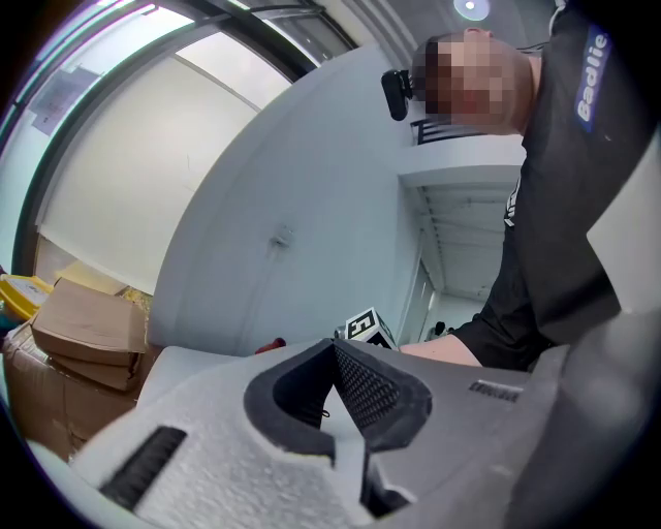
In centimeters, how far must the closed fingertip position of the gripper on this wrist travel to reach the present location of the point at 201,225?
54.0

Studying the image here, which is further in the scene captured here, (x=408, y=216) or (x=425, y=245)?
(x=425, y=245)

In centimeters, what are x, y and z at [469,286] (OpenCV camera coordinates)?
(379.9, 67.0, 342.1)

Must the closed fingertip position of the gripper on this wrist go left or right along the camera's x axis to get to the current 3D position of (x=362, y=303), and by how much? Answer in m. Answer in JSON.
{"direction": "right", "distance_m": 0.221}

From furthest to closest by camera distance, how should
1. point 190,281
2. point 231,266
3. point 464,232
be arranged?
point 464,232
point 231,266
point 190,281

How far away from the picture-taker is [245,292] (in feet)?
1.77

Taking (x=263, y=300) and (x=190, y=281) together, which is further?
(x=263, y=300)

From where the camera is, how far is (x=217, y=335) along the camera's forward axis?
46.7 centimetres

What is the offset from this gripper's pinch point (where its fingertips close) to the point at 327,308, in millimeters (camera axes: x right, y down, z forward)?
(-26, 211, 760)

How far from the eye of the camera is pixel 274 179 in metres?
0.57

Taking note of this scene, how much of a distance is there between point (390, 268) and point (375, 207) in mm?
604

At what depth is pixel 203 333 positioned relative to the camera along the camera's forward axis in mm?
431

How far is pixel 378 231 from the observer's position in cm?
117.7

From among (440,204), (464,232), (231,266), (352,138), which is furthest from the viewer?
(464,232)

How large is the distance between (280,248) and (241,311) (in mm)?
297

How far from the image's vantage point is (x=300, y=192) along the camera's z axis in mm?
660

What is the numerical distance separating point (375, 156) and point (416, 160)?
0.57 m

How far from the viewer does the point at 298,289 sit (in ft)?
2.35

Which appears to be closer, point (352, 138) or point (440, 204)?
point (352, 138)

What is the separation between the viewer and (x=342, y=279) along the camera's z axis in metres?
0.93

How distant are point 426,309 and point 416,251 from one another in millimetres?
2906

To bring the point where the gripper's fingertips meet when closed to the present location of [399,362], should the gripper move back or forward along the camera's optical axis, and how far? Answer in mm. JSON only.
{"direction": "back", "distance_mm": 38}

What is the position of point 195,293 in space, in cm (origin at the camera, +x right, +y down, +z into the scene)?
(-44.3, 10.4, 41.0)

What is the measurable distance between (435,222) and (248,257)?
253.4 cm

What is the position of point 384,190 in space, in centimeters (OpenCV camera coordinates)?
(44.7, -60.1, 119.4)

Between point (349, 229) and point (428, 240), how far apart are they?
206.2 cm

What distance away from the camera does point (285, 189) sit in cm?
60.8
